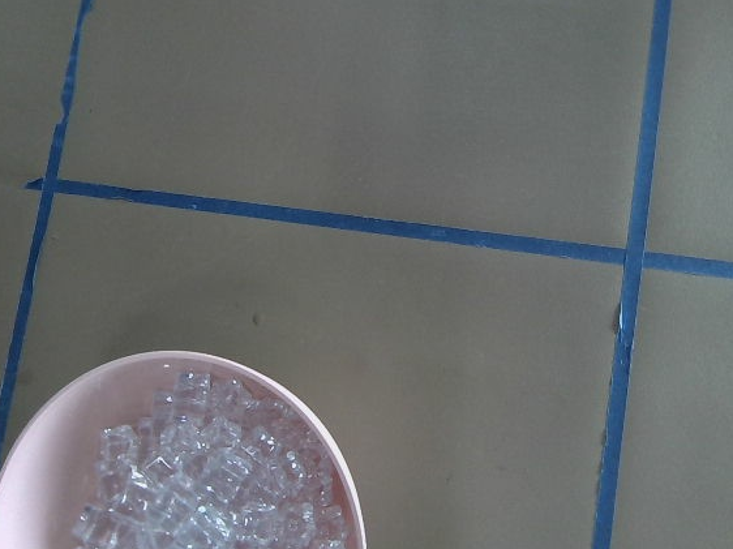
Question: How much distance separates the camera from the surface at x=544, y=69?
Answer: 15.5 inches

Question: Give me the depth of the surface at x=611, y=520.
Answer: 14.5 inches

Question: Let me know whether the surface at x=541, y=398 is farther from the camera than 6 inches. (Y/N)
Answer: Y

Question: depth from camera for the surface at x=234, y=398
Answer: 14.1 inches

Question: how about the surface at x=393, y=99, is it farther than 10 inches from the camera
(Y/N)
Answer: Y

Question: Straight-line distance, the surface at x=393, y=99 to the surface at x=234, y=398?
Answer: 8.7 inches

